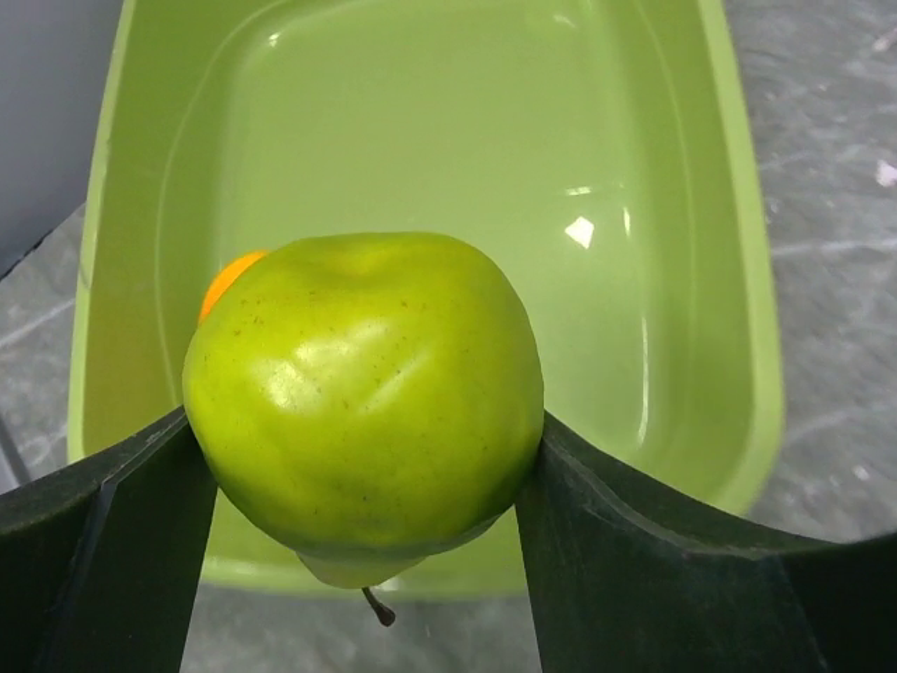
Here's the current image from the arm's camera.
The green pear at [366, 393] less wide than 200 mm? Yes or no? yes
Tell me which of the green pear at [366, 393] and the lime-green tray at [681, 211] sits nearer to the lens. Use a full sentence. Of the green pear at [366, 393] and the lime-green tray at [681, 211], the shallower in depth is the green pear.
